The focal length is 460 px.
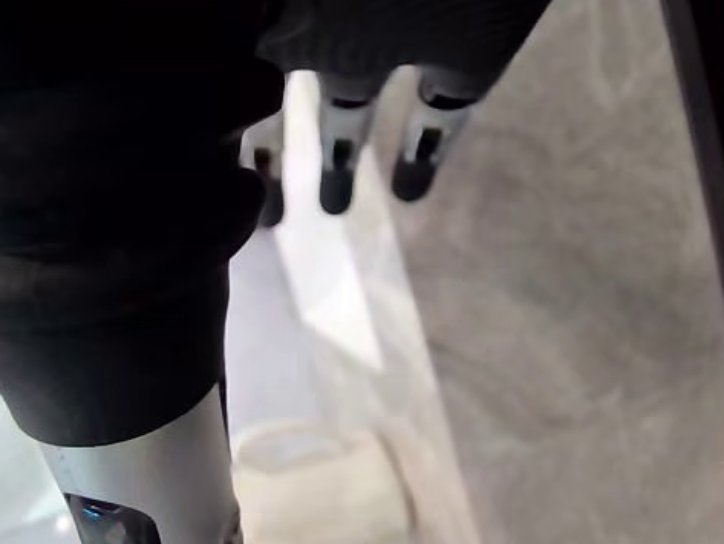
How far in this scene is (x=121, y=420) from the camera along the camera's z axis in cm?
5.7

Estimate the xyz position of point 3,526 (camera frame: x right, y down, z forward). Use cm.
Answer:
(-52.6, 37.6, 62.4)

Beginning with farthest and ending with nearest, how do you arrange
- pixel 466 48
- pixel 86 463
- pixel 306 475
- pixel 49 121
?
pixel 306 475 > pixel 466 48 > pixel 86 463 > pixel 49 121

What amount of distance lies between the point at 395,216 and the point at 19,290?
17.4cm

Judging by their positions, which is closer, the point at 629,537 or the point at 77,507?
the point at 77,507

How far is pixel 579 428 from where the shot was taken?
0.783 ft

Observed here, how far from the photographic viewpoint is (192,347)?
0.198 ft

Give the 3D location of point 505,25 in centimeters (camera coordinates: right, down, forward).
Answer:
(2.3, -3.9, 7.7)

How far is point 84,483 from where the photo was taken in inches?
2.36

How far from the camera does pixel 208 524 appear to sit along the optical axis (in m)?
0.073

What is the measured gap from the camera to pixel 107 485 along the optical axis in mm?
61

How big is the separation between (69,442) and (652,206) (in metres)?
0.260

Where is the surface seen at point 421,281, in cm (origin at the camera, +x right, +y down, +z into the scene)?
(2.6, 0.4, 21.4)

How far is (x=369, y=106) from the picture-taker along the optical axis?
0.423ft

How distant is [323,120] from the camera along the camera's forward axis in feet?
0.444

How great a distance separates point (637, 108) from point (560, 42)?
49 mm

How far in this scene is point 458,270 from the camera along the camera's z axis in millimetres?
218

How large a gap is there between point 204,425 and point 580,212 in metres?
0.212

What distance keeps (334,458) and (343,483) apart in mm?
18

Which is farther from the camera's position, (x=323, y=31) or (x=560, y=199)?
(x=560, y=199)

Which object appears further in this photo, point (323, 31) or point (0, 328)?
point (323, 31)

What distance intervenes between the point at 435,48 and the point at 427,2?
0.012 m

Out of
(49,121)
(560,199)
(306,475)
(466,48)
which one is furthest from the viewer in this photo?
(306,475)
